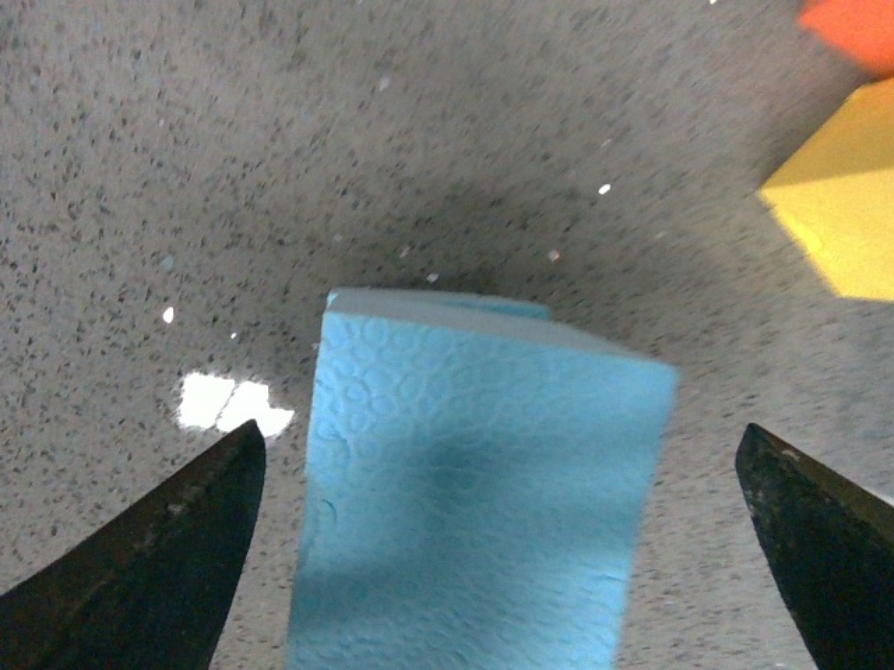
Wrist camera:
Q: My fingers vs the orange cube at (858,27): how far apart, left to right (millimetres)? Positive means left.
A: -147
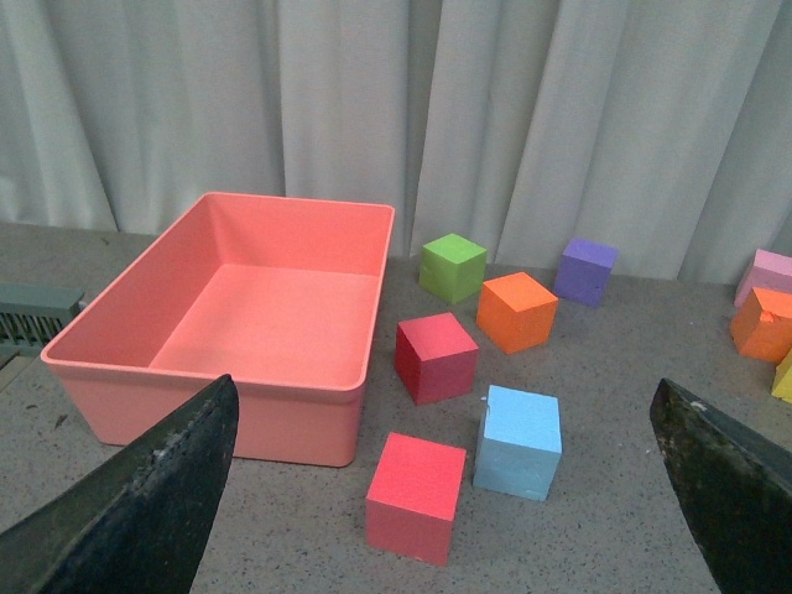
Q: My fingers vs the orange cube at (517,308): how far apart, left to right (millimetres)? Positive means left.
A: -122
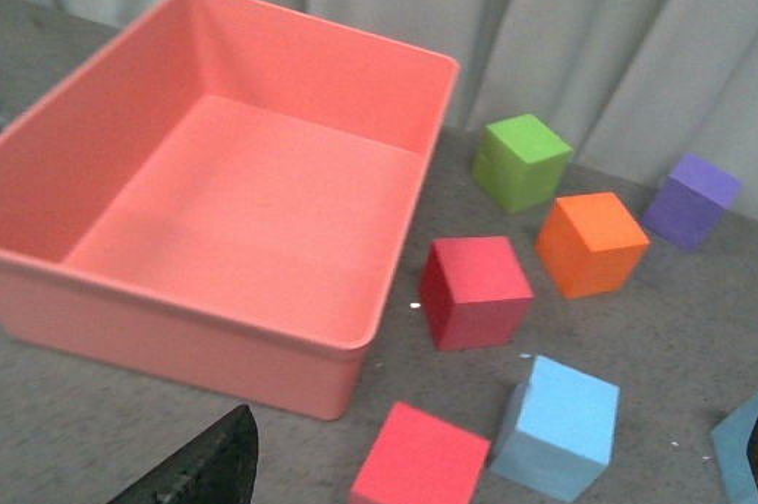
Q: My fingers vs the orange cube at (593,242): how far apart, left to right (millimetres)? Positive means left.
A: -110
